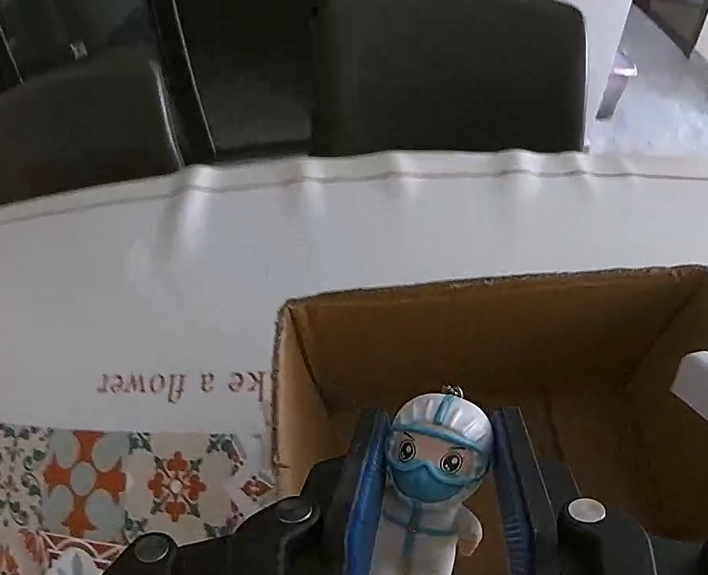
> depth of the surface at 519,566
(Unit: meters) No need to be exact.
0.07
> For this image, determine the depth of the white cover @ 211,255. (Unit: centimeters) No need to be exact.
45
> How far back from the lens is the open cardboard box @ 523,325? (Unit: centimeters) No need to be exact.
25
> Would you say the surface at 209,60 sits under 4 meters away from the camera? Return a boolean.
true
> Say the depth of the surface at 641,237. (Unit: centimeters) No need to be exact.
42
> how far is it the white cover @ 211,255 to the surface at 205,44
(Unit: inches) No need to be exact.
90
